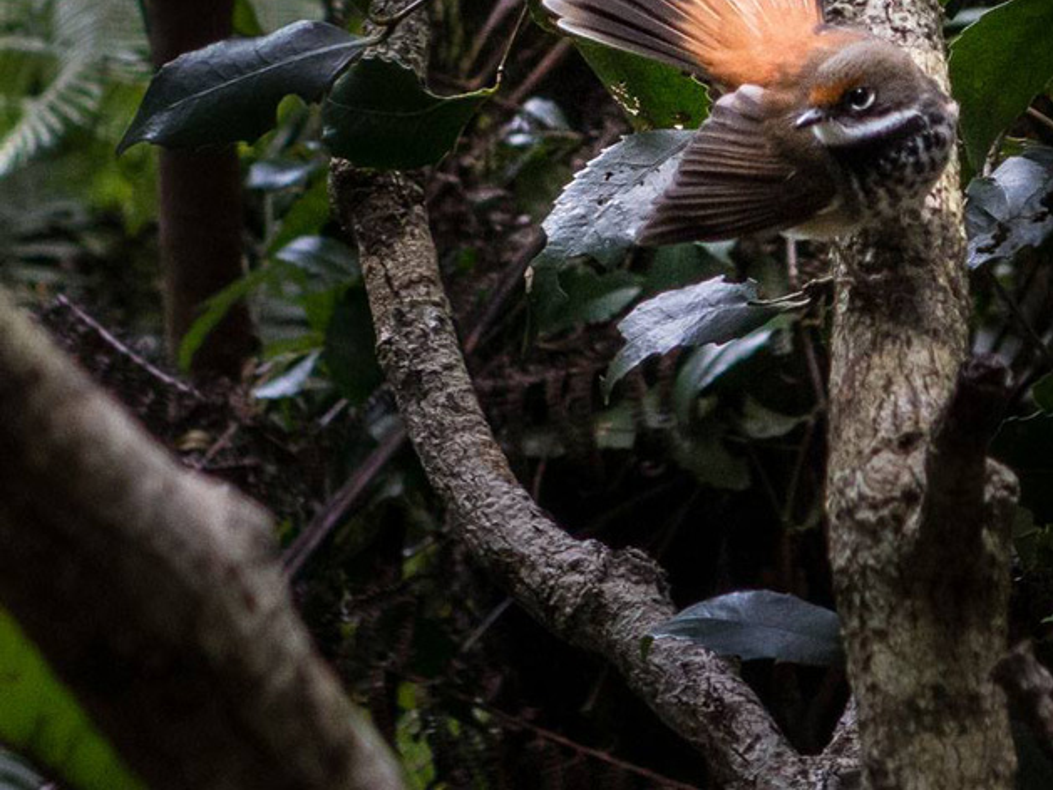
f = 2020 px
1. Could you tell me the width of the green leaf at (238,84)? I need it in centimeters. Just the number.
2.8
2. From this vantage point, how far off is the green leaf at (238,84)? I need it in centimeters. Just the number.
57.2
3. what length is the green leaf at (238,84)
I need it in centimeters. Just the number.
7.5
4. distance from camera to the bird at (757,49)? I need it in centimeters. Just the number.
62.6
